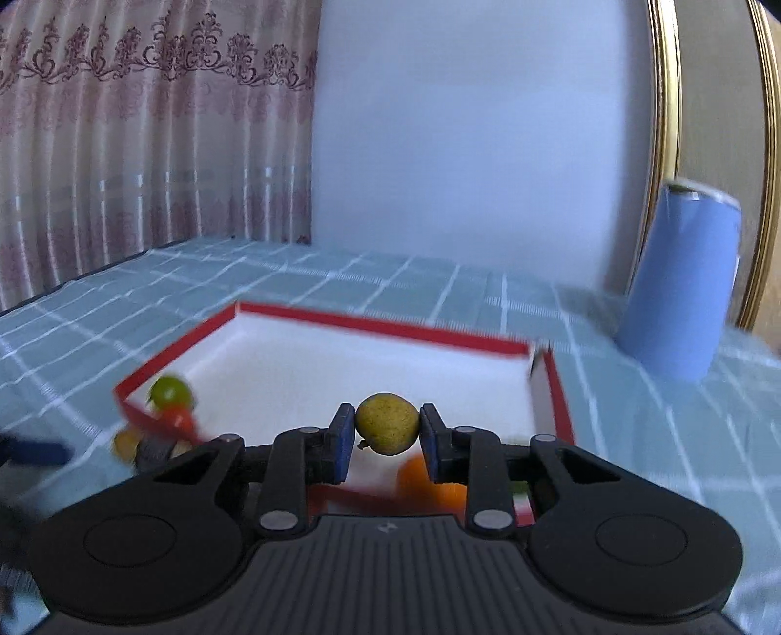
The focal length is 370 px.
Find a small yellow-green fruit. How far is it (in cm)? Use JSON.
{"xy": [387, 424], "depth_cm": 12.6}
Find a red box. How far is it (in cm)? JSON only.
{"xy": [557, 391], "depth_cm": 25.6}
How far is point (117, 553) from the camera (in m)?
0.038
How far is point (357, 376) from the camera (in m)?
0.314
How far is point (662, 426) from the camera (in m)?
0.256
